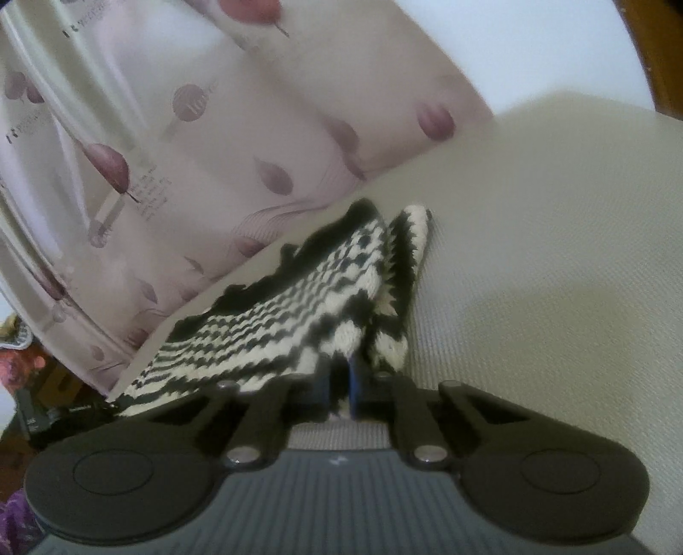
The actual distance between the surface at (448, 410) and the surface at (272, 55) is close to 0.501 meters.
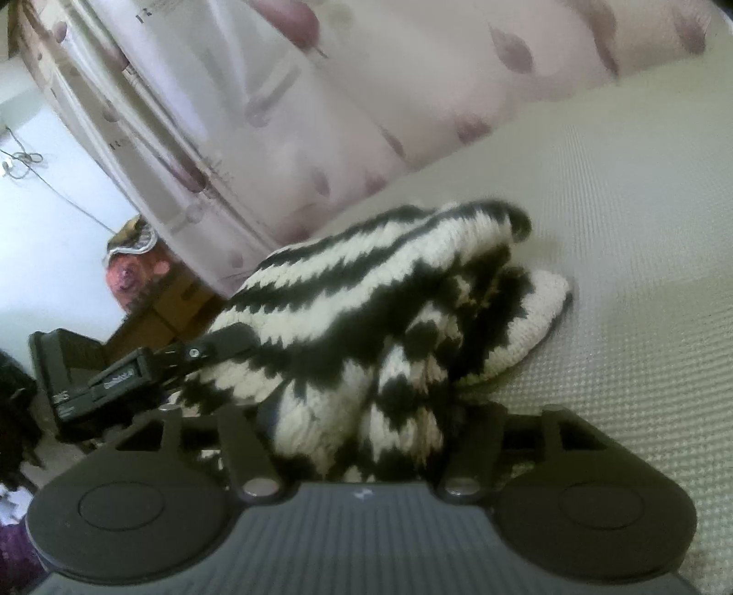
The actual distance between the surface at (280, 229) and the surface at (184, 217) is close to 0.503 meters.
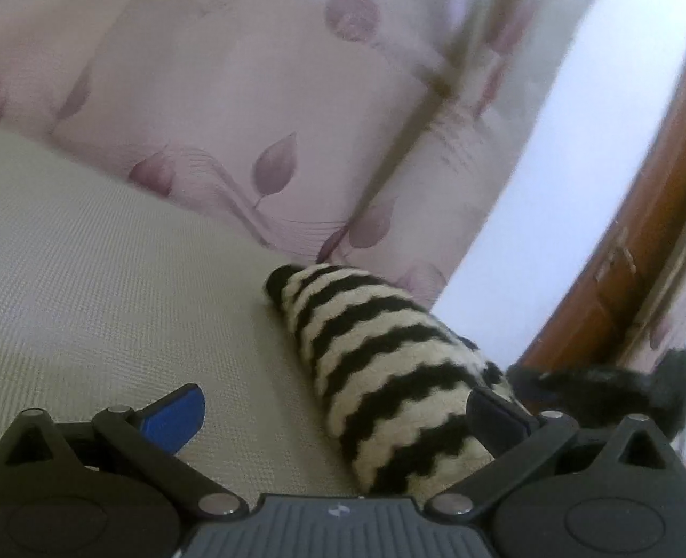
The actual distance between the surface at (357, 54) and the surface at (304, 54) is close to 0.072 meters.
